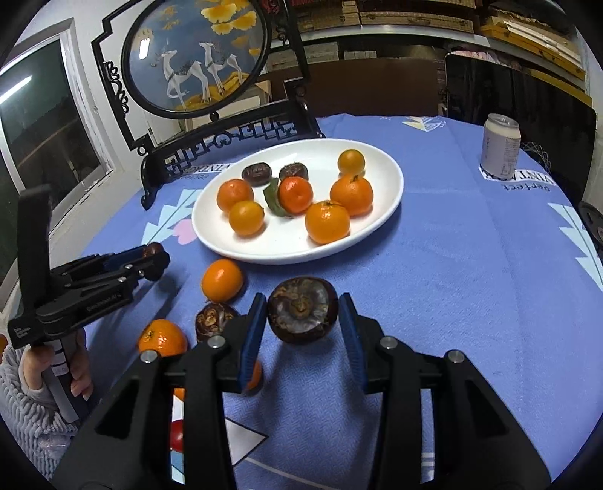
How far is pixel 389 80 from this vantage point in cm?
81.0

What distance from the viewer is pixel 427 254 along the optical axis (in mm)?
193

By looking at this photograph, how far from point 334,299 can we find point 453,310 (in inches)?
4.30

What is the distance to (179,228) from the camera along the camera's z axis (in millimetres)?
307

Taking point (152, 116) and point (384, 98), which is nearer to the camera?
point (384, 98)

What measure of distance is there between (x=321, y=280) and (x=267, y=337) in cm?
7.8

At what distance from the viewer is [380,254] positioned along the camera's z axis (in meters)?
0.207

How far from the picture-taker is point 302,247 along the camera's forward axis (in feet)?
0.725

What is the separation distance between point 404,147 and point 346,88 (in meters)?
0.788

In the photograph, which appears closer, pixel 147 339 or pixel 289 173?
pixel 147 339

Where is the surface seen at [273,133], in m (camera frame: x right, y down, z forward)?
(-0.058, -0.220, 0.443)

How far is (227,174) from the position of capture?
33.0 centimetres

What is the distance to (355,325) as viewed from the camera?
0.292ft

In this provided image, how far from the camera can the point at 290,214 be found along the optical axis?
0.832 feet

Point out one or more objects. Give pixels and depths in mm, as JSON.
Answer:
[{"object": "blue tablecloth", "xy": [471, 264], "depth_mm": 171}]

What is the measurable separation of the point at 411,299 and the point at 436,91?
1.047m

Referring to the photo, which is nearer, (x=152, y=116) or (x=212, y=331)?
(x=212, y=331)

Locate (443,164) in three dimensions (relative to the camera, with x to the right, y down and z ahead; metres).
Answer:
(0.221, -0.117, 0.298)
